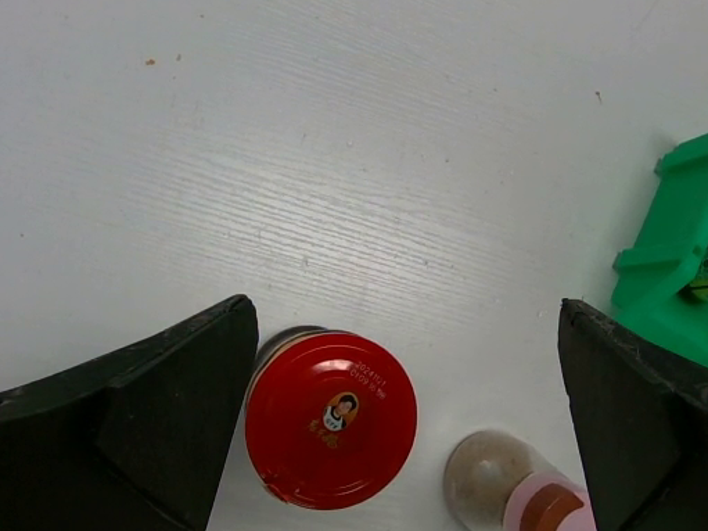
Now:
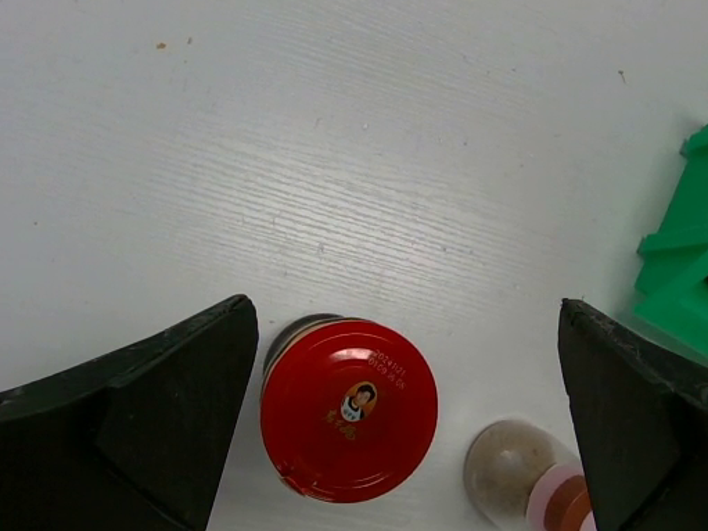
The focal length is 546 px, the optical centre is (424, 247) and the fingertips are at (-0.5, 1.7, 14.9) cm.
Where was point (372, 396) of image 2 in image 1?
[353, 406]
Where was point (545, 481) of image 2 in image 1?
[521, 490]
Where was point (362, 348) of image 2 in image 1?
[344, 360]
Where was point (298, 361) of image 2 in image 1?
[282, 371]
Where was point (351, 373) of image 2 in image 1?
[333, 384]
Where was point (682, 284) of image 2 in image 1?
[655, 298]
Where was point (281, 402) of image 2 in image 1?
[266, 412]
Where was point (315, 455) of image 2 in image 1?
[298, 463]
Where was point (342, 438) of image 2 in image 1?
[324, 447]
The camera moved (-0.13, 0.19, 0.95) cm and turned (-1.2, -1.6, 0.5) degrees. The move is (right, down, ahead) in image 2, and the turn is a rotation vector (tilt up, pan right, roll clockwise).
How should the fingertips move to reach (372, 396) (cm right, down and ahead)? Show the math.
Match in image 1: (353, 406)
Lens distortion: small
With the camera's turn undone = (353, 406) rotated by (1.2, 1.6, -0.5) degrees = (370, 394)
Disparity in x = 370 − 372 = -2 px, too small to triangulate
Depth by eye ≈ 19.9 cm
Right of the camera = (x − centre x) × depth ÷ focal length = (372 − 424) × 19.9 ÷ 546 = -1.9 cm
Down from the camera = (y − centre y) × depth ÷ focal length = (396 − 247) × 19.9 ÷ 546 = 5.4 cm
Offset = (right, down, depth) − fingertips = (-1.9, 5.4, 19.9) − (-0.5, 1.7, 14.9) = (-1.4, 3.7, 5.0) cm
Between the fingers? no
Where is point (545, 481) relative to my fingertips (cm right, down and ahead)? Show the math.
Match in image 1: (521, 490)
Lens distortion: small
With the camera's turn undone = (521, 490) rotated by (1.2, 1.6, -0.5) degrees = (538, 477)
Disparity in x = 538 − 545 = -7 px, too small to triangulate
Depth by eye ≈ 27.3 cm
Right of the camera = (x − centre x) × depth ÷ focal length = (545 − 424) × 27.3 ÷ 546 = 6.1 cm
Down from the camera = (y − centre y) × depth ÷ focal length = (481 − 247) × 27.3 ÷ 546 = 11.7 cm
Offset = (right, down, depth) − fingertips = (6.1, 11.7, 27.3) − (-0.5, 1.7, 14.9) = (6.6, 10.0, 12.4) cm
Between the fingers? no
